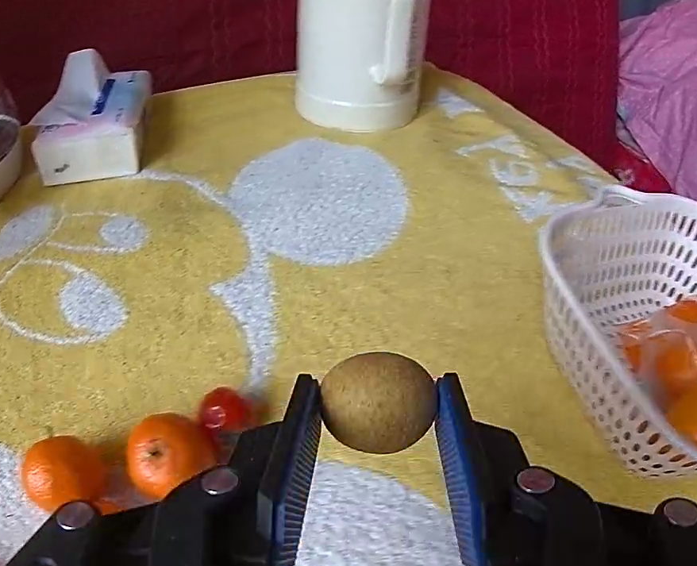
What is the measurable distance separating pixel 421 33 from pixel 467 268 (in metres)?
0.243

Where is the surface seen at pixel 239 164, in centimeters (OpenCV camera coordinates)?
(-9.0, -9.6, 38.7)

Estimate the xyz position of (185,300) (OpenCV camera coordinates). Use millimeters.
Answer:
(-97, 11, 281)

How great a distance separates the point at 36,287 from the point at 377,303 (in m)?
0.222

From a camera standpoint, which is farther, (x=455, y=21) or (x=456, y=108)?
(x=455, y=21)

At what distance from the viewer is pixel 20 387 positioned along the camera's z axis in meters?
0.226

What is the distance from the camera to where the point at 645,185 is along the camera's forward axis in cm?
113.3

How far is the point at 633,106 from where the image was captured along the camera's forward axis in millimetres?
1137

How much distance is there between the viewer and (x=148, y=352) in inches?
9.88

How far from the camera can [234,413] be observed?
207 mm

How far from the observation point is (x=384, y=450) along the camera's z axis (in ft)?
0.380

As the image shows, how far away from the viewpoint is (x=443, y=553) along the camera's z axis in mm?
181

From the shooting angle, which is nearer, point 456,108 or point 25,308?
point 25,308

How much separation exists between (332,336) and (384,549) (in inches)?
4.69

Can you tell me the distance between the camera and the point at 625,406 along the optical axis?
173mm

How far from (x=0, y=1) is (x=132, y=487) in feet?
2.999

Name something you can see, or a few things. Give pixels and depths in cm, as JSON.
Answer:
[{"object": "cream thermos", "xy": [363, 2], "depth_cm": 35.5}, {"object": "tissue box", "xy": [89, 129], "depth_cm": 34.1}, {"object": "red tomato", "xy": [225, 409], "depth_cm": 20.6}, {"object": "white basket", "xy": [589, 248], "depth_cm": 25.4}, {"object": "brown kiwi", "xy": [379, 415], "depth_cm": 10.9}]

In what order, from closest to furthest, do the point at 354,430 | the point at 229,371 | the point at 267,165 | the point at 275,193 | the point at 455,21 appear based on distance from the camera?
1. the point at 354,430
2. the point at 229,371
3. the point at 275,193
4. the point at 267,165
5. the point at 455,21
